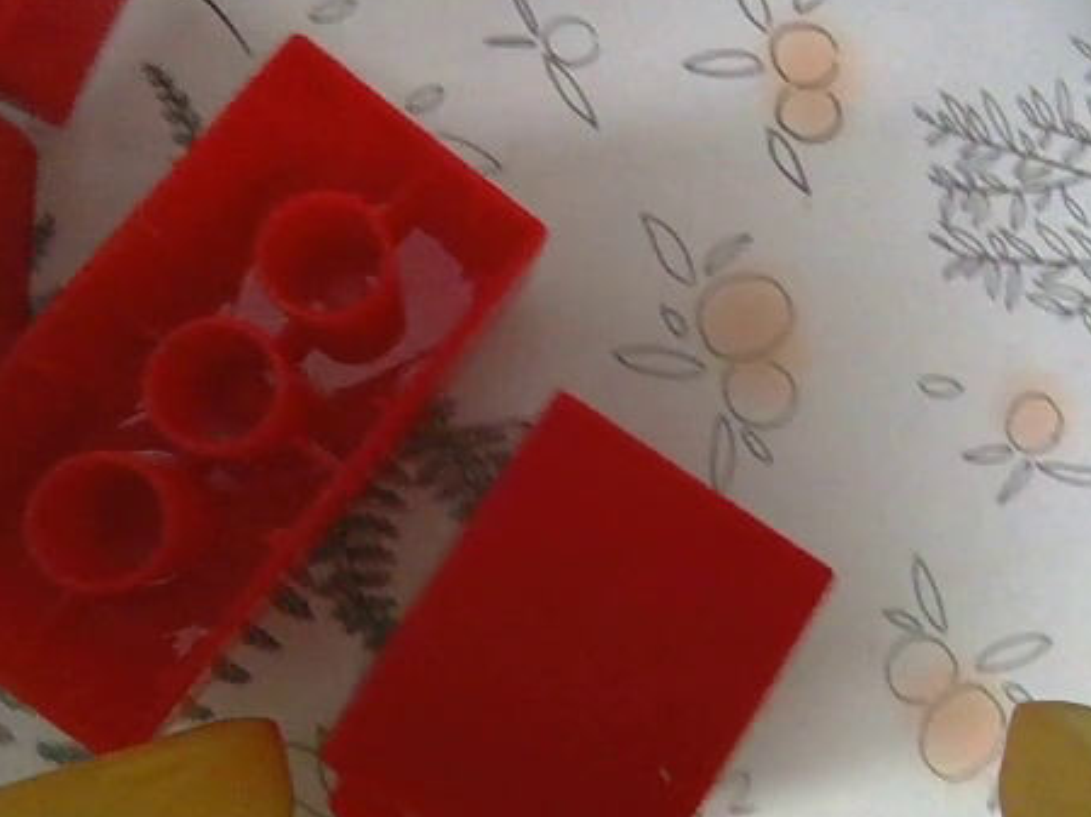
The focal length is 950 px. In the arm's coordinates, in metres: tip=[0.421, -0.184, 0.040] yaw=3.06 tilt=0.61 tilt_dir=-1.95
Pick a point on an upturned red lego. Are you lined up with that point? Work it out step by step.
Upturned red lego: at (209, 461)
Spot straight below the gripper: (644, 759)
Gap right in the picture ≈ -0.040 m
Gap up in the picture ≈ 0.029 m
Picture right, in the arm's axes = (cos(yaw), sin(yaw)) = (cos(3.06), sin(3.06)) = (-0.997, 0.082)
Picture up, in the arm's axes = (-sin(yaw), cos(yaw)) = (-0.082, -0.997)
Move = gap right × picture right + gap up × picture up = -0.040 × (-0.997, 0.082) + 0.029 × (-0.082, -0.997) = (0.038, -0.032) m
Goal = tip + move = (0.421, -0.184) + (0.038, -0.032) = (0.459, -0.216) m
Distance to move = √(0.038² + (-0.032)²) = 0.050 m
Lined up (within 0.02 m)? 0.050 ≥ 0.02, so no
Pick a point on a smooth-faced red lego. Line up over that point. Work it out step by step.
Smooth-faced red lego: at (583, 643)
Spot straight below the gripper: (644, 759)
Gap right in the picture ≈ -0.007 m
Gap up in the picture ≈ 0.012 m
Picture right, in the arm's axes = (cos(yaw), sin(yaw)) = (cos(3.06), sin(3.06)) = (-0.997, 0.082)
Picture up, in the arm's axes = (-sin(yaw), cos(yaw)) = (-0.082, -0.997)
Move = gap right × picture right + gap up × picture up = -0.007 × (-0.997, 0.082) + 0.012 × (-0.082, -0.997) = (0.006, -0.013) m
Goal = tip + move = (0.421, -0.184) + (0.006, -0.013) = (0.427, -0.197) m
Distance to move = √(0.006² + (-0.013)²) = 0.014 m
Lined up before the move (within 0.02 m)? 0.014 < 0.02, so yes
